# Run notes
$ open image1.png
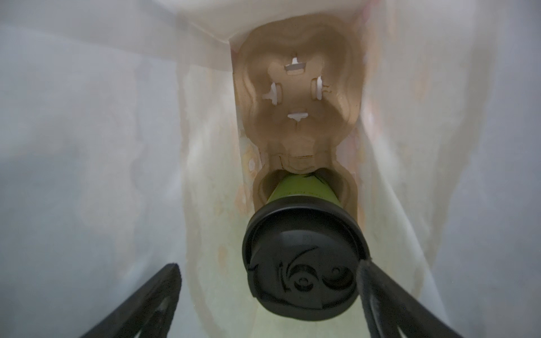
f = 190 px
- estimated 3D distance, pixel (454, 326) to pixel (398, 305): 5.7 in
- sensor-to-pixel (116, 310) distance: 2.5 in
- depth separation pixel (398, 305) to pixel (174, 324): 2.5 in
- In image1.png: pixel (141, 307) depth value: 2.7 in
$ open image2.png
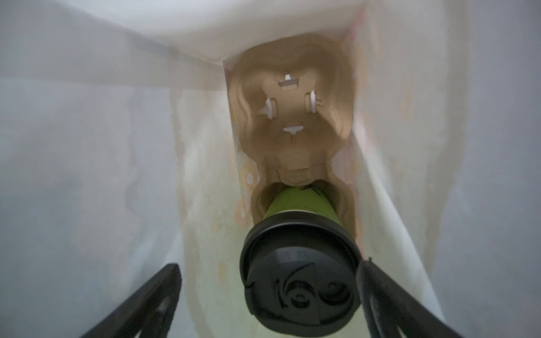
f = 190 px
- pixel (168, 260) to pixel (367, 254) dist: 6.5 in
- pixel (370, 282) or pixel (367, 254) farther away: pixel (367, 254)
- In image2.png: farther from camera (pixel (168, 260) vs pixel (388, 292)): pixel (168, 260)
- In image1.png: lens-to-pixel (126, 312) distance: 2.5 in
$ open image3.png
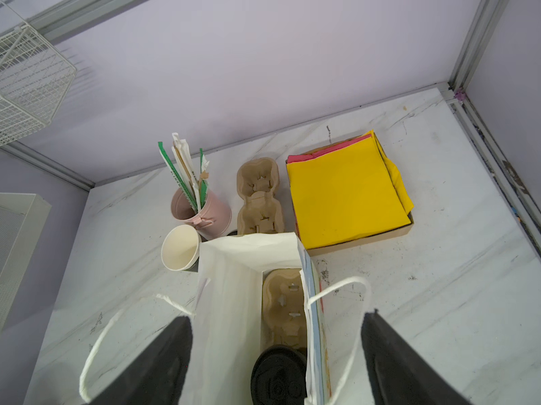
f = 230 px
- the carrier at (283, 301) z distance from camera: 17.8 in
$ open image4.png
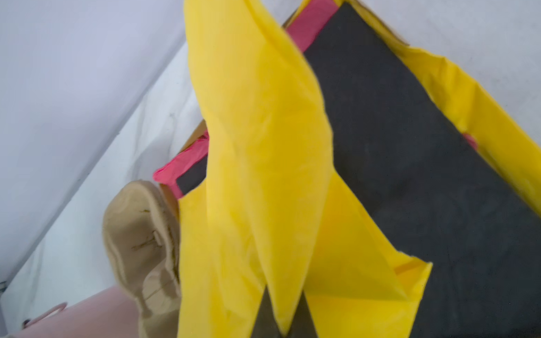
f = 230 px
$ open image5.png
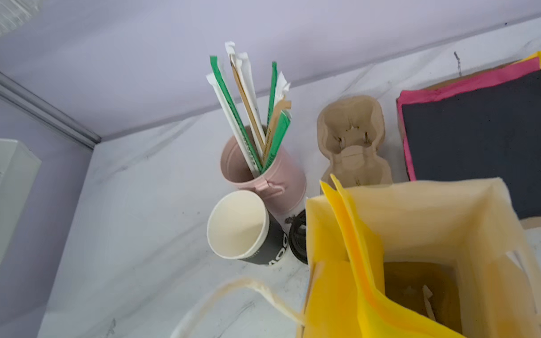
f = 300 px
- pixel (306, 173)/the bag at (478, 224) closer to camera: the bag at (478, 224)
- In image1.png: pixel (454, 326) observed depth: 5.7 in
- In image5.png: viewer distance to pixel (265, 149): 17.0 in
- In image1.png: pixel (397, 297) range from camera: 2.7 in
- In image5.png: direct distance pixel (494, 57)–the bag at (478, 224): 16.4 in
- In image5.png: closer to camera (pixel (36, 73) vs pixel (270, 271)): pixel (270, 271)
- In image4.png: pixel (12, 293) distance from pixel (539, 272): 34.3 in
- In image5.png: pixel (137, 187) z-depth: 27.4 in
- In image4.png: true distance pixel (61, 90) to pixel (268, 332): 13.7 in
